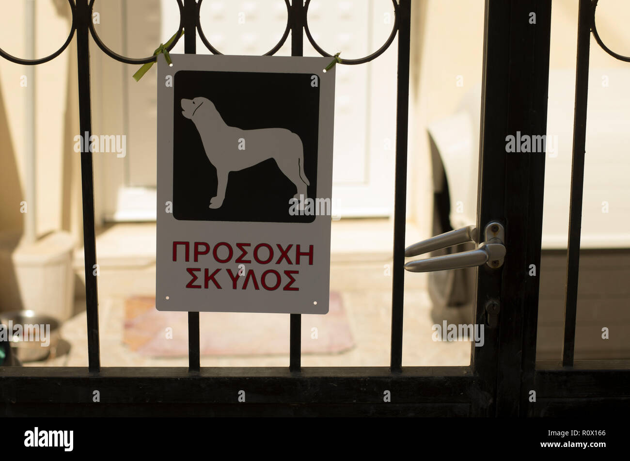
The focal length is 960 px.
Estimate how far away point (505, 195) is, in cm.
111.7
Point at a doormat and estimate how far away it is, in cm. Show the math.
Location: (230, 331)
Opposite edges: (123, 331), (352, 335)
Apparent span = √((352 − 123)² + (335 − 331)²) = 229 px
Actual span ≈ 65.1 cm
Depth = focal length × actual span ÷ apparent span = 960 × 65.1 ÷ 229 = 272.9 cm
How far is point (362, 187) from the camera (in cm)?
349.5
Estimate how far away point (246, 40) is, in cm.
330.1
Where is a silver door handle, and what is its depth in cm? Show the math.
Location: (461, 259)
Opposite edges: (404, 265), (503, 242)
Apparent span = √((503 − 404)² + (265 − 242)²) = 102 px
Actual span ≈ 11.7 cm
Depth = focal length × actual span ÷ apparent span = 960 × 11.7 ÷ 102 = 110.1 cm
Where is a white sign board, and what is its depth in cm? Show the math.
Location: (244, 184)
Opposite edges: (243, 311), (246, 56)
Apparent span = √((246 − 243)² + (311 − 56)²) = 255 px
Actual span ≈ 29.5 cm
Depth = focal length × actual span ÷ apparent span = 960 × 29.5 ÷ 255 = 111.1 cm
